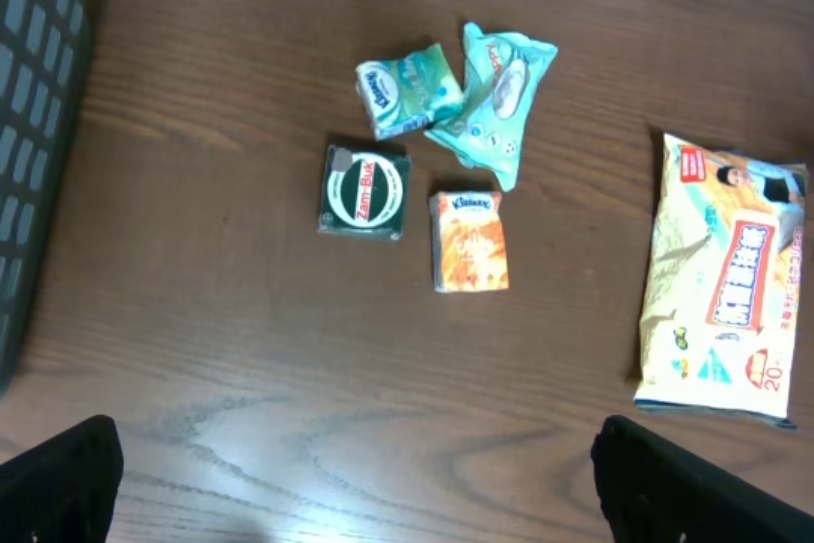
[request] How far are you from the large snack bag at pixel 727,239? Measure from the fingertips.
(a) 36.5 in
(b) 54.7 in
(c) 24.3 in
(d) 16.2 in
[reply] (d)
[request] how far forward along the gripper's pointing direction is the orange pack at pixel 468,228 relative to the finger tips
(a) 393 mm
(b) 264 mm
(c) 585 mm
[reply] (b)
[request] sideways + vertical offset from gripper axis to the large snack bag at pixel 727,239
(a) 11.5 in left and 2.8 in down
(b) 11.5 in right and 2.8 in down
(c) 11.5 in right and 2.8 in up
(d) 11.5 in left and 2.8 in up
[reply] (b)
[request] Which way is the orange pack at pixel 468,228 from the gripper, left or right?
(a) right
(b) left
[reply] (a)
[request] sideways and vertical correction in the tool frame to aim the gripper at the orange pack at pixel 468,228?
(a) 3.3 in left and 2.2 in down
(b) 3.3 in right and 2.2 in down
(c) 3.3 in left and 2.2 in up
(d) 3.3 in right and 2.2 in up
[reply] (b)
